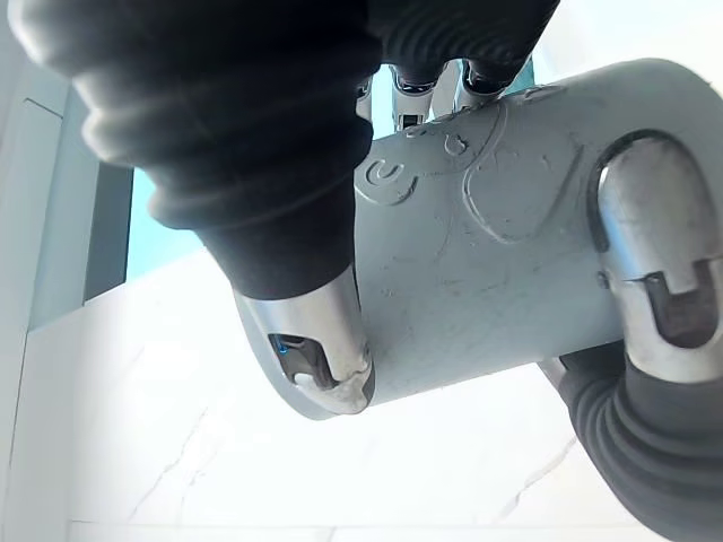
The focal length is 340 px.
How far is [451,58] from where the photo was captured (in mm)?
79

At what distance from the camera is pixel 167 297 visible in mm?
892

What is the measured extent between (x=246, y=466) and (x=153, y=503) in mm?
278

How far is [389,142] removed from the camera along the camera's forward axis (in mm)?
103

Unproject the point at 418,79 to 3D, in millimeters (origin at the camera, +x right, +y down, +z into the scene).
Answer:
(23, -71, 119)

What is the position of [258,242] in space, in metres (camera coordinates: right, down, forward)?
(-0.017, -0.008, 0.062)

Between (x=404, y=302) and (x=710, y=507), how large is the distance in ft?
0.300

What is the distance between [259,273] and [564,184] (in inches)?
3.48

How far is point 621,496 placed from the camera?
98 mm

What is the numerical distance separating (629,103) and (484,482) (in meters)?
0.552

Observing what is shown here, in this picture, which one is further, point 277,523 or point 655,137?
point 277,523

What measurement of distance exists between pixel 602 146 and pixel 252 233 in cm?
10.1

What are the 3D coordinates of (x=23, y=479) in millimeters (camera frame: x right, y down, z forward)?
(-978, 582, 984)

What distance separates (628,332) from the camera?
8.4 centimetres

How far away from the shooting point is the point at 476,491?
1.673 ft

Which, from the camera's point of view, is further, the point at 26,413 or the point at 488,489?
the point at 26,413

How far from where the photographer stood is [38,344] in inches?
44.55

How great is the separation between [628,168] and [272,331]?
0.093 m

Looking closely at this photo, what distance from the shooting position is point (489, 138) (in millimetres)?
97

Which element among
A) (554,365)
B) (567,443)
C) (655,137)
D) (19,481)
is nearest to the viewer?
(655,137)

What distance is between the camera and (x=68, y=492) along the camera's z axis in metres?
0.884

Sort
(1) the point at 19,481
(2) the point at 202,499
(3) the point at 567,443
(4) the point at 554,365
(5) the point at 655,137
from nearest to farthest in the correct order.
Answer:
(5) the point at 655,137 → (4) the point at 554,365 → (3) the point at 567,443 → (2) the point at 202,499 → (1) the point at 19,481

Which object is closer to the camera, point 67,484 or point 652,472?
point 652,472
